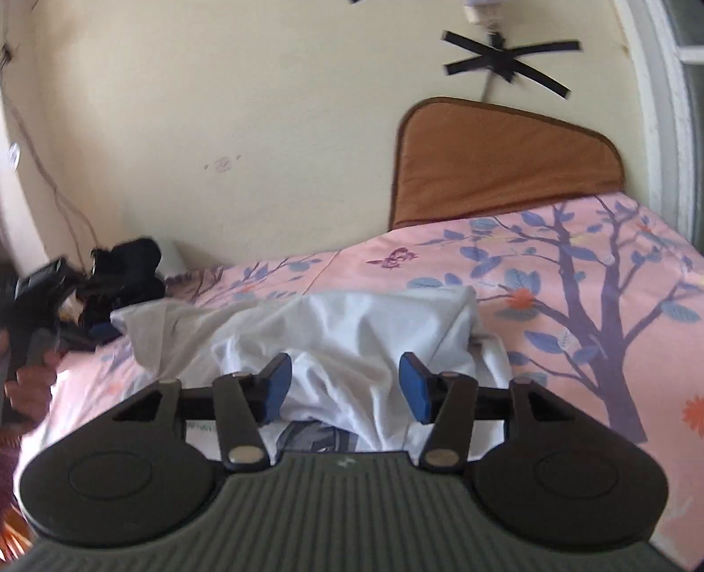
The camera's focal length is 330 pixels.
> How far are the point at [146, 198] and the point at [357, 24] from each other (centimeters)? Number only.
58.8
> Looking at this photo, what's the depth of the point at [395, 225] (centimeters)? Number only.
55.3
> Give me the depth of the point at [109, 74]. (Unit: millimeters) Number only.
505
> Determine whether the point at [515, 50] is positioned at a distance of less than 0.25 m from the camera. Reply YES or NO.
NO
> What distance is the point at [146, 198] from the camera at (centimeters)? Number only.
65.6
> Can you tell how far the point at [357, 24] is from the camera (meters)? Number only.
0.410
